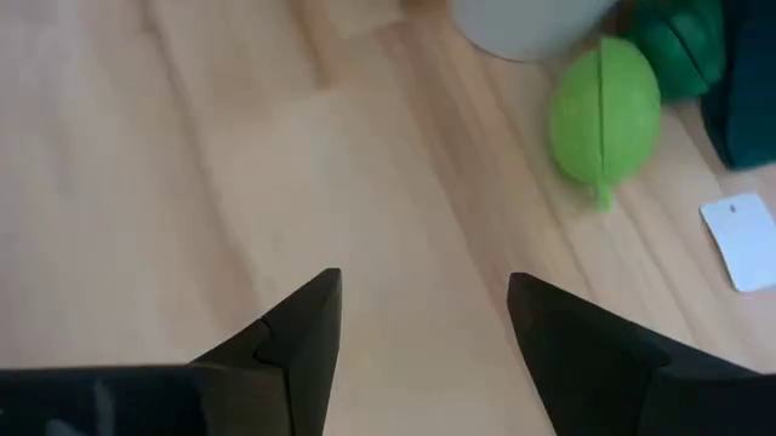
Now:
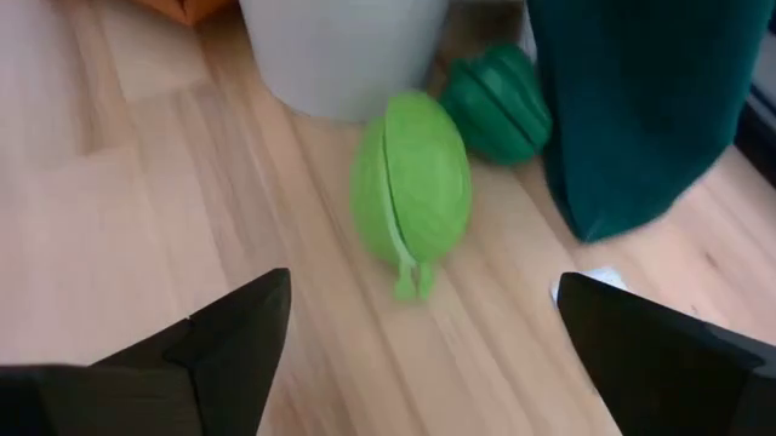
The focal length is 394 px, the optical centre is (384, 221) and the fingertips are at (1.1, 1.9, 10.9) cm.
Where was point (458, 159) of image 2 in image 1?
[653, 95]
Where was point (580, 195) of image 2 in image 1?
[739, 128]
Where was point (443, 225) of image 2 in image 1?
[634, 153]
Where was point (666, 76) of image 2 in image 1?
out of view
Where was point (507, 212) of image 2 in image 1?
[666, 143]
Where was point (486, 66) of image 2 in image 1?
[679, 10]
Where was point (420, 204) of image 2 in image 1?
[622, 136]
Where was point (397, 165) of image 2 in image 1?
[606, 103]
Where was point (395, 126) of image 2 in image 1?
[609, 67]
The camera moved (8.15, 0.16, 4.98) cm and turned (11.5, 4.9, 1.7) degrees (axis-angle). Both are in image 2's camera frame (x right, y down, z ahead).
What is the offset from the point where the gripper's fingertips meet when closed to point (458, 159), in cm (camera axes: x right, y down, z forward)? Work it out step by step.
In image 1: (653, 95)
Lens distortion: small
Without the rotation = (653, 95) rotated by (-11.5, -4.9, -1.7) degrees = (594, 175)
Parallax in x = 594 - 458 = 136 px
Pixels from centre = 594 - 384 = 210 px
Depth = (focal length · move right - pixels from centre · move ahead) / parallax = (394 · 8.15 - 210 · 4.98) / 136 = (3211.1 - 1045.8) / 136 = 2165.3 / 136 = 15.9 cm
Right of the camera = (x - centre x) · depth / focal length = (458 - 384) · 15.9 / 394 = 3.0 cm
Down from the camera = (y - centre y) · depth / focal length = (159 - 221) · 15.9 / 394 = -2.5 cm
Offset = (right, down, depth) - fingertips = (3.0, -2.5, 15.9) - (1.1, 1.9, 10.9) = (1.9, -4.4, 5.0) cm
Between the fingers? no
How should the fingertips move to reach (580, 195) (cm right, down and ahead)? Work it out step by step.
In image 1: (739, 128)
Lens distortion: small
Without the rotation = (739, 128) rotated by (-11.5, -4.9, -1.7) degrees = (672, 203)
Parallax in x = 672 - 580 = 92 px
Pixels from centre = 672 - 384 = 288 px
Depth = (focal length · move right - pixels from centre · move ahead) / parallax = (394 · 8.15 - 288 · 4.98) / 92 = (3211.1 - 1434.24) / 92 = 1776.86 / 92 = 19.3 cm
Right of the camera = (x - centre x) · depth / focal length = (580 - 384) · 19.3 / 394 = 9.6 cm
Down from the camera = (y - centre y) · depth / focal length = (195 - 221) · 19.3 / 394 = -1.3 cm
Offset = (right, down, depth) - fingertips = (9.6, -1.3, 19.3) - (1.1, 1.9, 10.9) = (8.5, -3.2, 8.4) cm
Between the fingers? no
